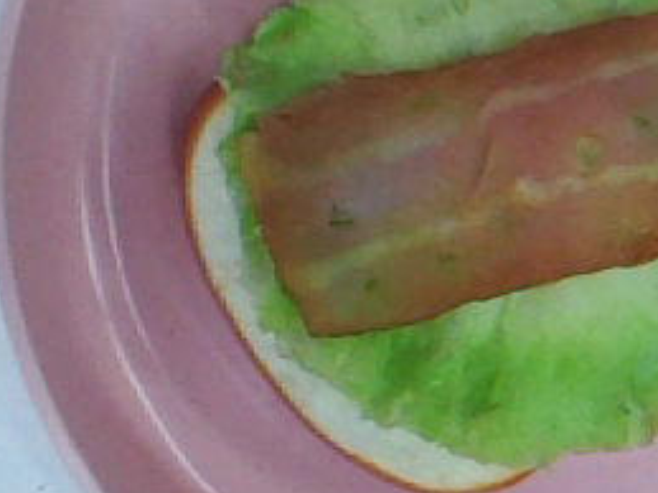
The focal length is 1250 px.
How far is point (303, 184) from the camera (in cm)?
22.1
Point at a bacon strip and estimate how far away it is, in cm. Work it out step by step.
Pixel: (593, 148)
Edge pixels: (585, 26), (643, 261)
Apparent size = sqrt((643 - 585)^2 + (261 - 26)^2) = 242 px
Real size: about 4.3 cm
Depth = focal length * real size / apparent size = 1250 * 4.3 / 242 = 22.2 cm
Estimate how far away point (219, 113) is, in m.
0.228
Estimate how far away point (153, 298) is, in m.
0.245
